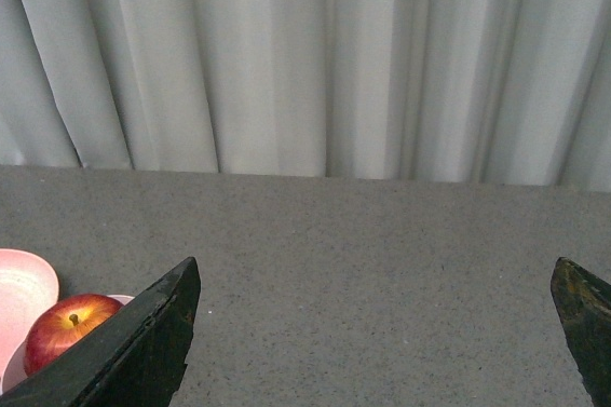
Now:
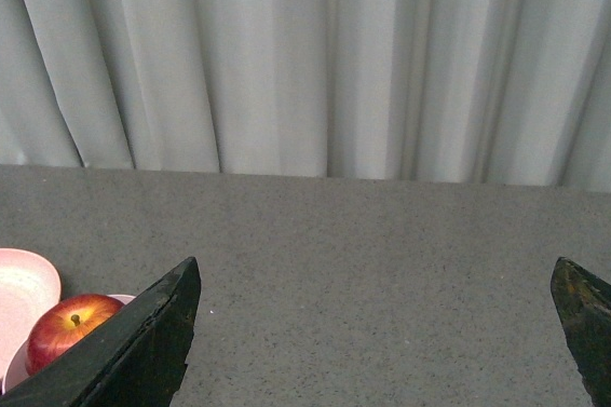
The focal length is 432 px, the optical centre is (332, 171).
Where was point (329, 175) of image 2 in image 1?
[328, 175]
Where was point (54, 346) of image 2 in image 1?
[53, 345]
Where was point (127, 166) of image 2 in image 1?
[126, 167]
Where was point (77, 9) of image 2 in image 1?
[75, 9]
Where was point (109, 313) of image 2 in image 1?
[108, 313]
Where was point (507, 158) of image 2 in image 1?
[506, 157]
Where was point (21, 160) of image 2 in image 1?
[18, 160]
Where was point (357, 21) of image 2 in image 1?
[356, 20]
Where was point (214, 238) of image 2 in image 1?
[212, 238]
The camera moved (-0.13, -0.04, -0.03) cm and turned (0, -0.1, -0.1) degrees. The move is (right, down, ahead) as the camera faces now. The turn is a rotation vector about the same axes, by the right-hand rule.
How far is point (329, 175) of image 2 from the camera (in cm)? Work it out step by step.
Match in image 1: (328, 175)
Lens distortion: small
With the camera's turn undone = (328, 175) rotated by (0, 0.1, 0.1) degrees = (329, 175)
Parallax in x = 329 - 329 = 0 px, too small to triangulate
Depth ≈ 72.1 cm
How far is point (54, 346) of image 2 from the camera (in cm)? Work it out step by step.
Match in image 1: (53, 345)
Lens distortion: small
With the camera's turn undone = (53, 345) rotated by (0, 0.1, 0.1) degrees = (54, 344)
Parallax in y = 344 - 346 = -2 px, too small to triangulate
Depth ≈ 31.5 cm
